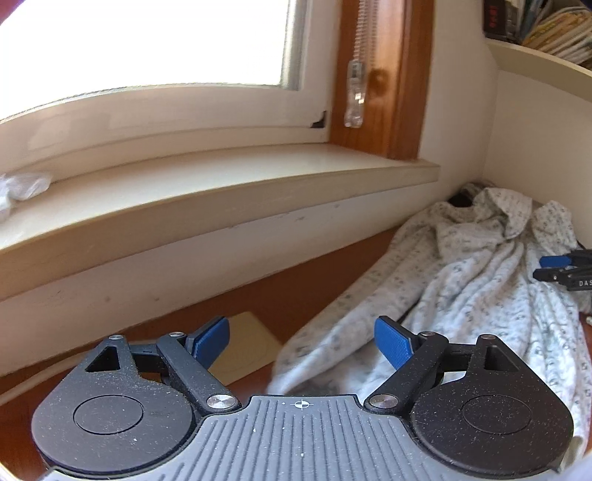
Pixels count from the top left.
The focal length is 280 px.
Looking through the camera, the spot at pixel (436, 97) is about 383 millimeters away.
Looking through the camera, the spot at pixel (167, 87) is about 213 millimeters away.
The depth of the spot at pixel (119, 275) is 176 millimeters.
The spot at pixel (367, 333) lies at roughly 193 millimeters from the camera.
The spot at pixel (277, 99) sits 300 millimeters from the camera.
